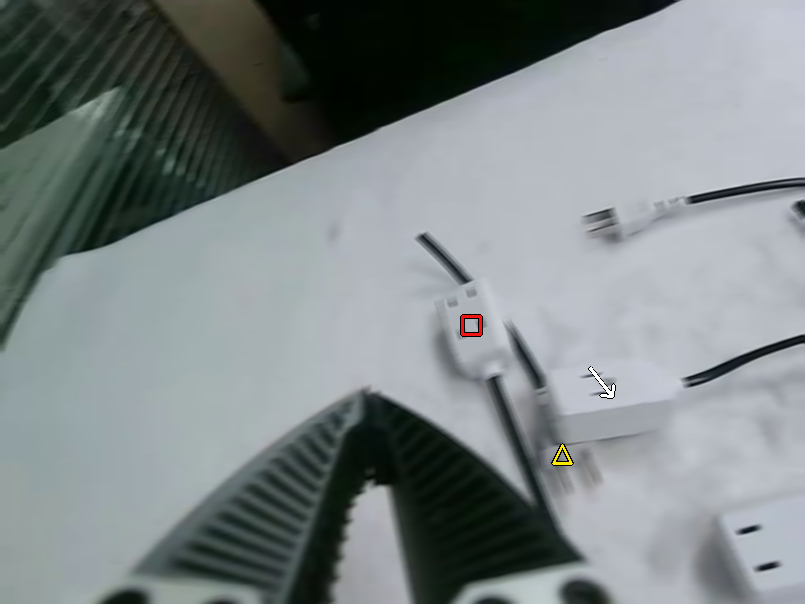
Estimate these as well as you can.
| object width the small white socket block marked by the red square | 31 millimeters. |
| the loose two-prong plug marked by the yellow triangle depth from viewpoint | 252 millimeters. |
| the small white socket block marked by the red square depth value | 296 millimeters. |
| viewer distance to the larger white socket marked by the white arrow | 239 millimeters. |
